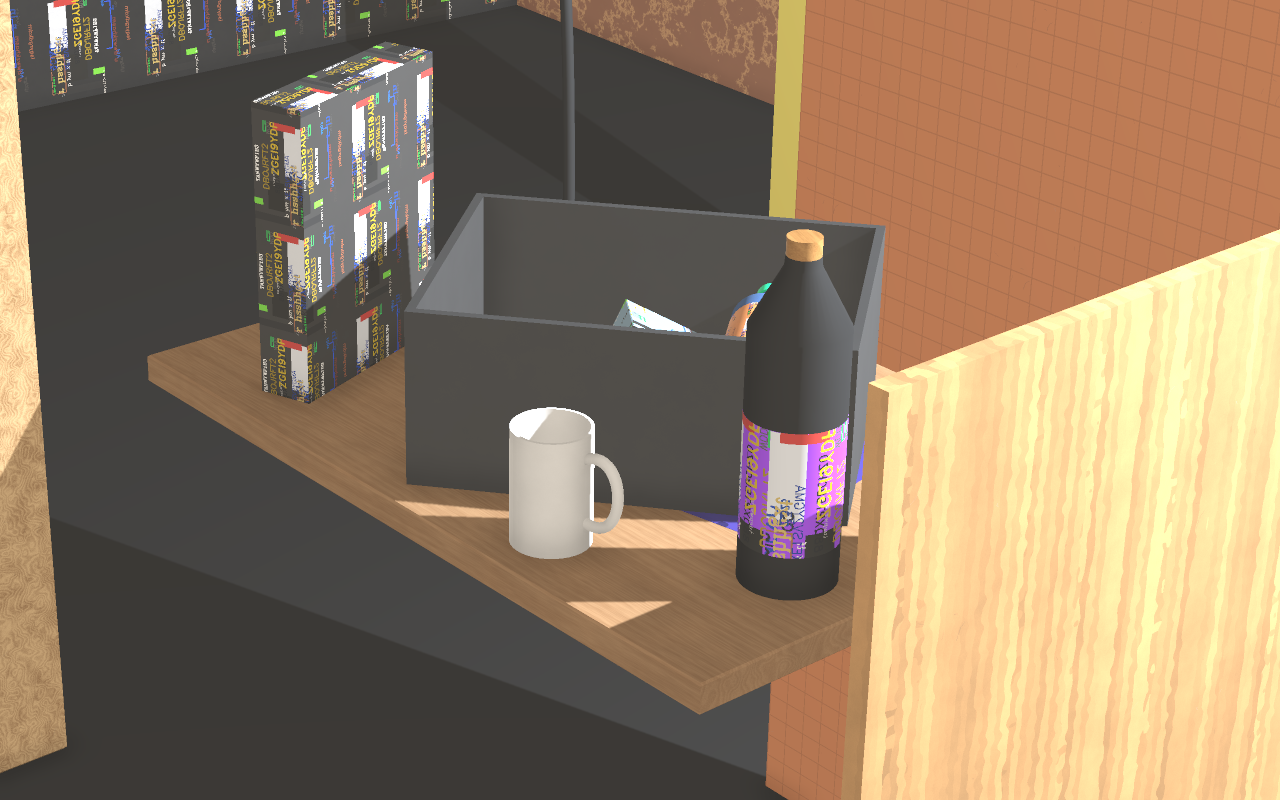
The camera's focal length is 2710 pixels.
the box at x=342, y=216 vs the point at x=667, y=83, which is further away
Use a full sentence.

Of the box at x=342, y=216 and the point at x=667, y=83, the one with the larger depth is the point at x=667, y=83.

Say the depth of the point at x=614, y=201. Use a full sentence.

From where the picture was taken, the point at x=614, y=201 is about 18.4 ft away.

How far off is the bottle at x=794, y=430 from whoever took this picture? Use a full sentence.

The camera's distance to the bottle at x=794, y=430 comes out to 7.2 ft.

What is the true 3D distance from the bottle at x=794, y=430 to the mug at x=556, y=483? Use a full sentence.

The segment joining the bottle at x=794, y=430 and the mug at x=556, y=483 has a length of 0.7 ft.

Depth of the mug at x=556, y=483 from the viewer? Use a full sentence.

In this image, the depth of the mug at x=556, y=483 is roughly 7.5 ft.

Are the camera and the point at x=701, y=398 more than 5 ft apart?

Yes.

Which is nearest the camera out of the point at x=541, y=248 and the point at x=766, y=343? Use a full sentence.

Between the point at x=541, y=248 and the point at x=766, y=343, the one closer to the camera is the point at x=766, y=343.

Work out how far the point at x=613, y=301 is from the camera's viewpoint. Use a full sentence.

From the lens, the point at x=613, y=301 is about 8.7 ft away.

